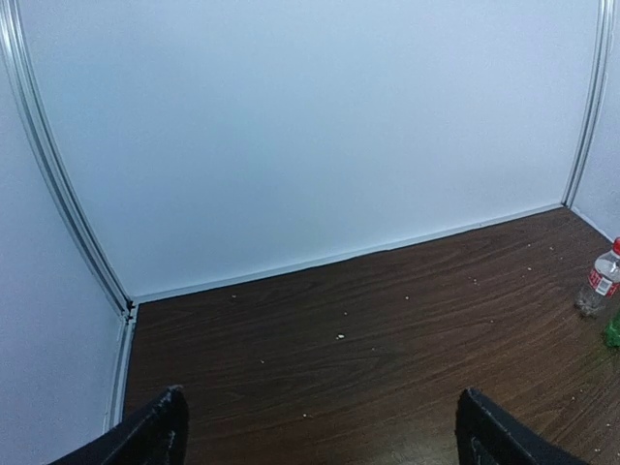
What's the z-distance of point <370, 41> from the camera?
Around 17.6 inches.

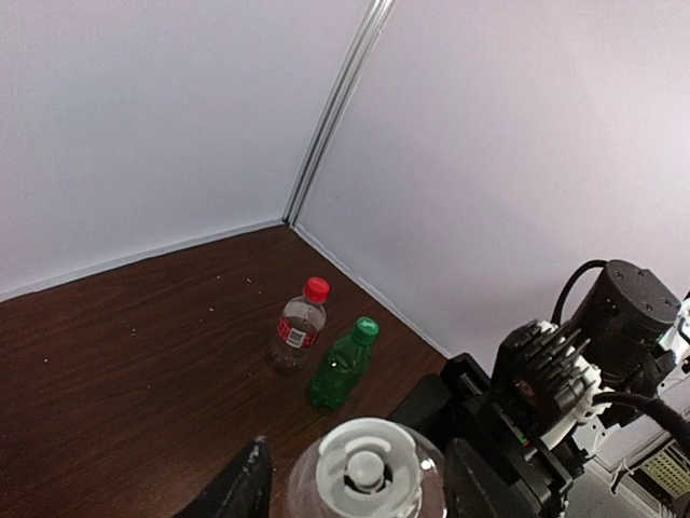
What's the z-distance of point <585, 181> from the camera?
Around 21.0 inches.

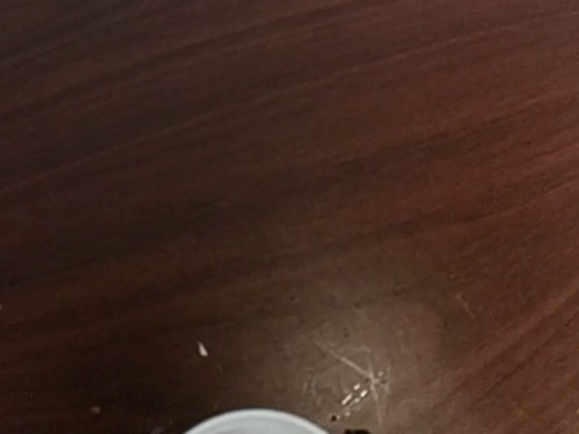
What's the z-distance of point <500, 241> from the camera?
Around 7.5 inches.

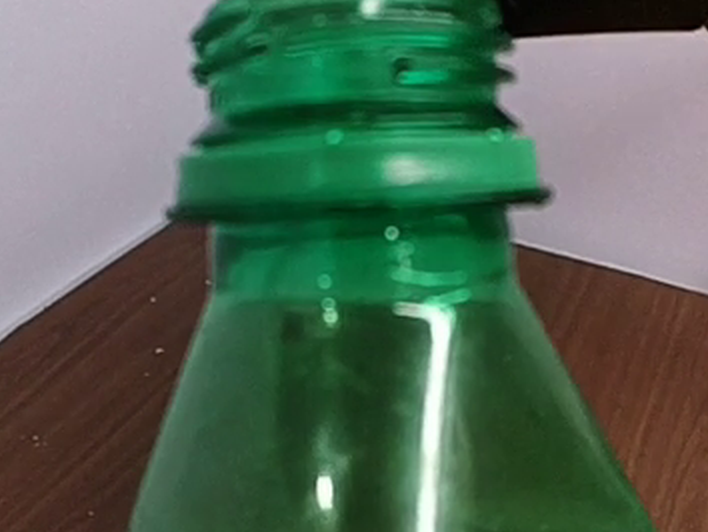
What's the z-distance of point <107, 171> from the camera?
Around 28.2 inches.

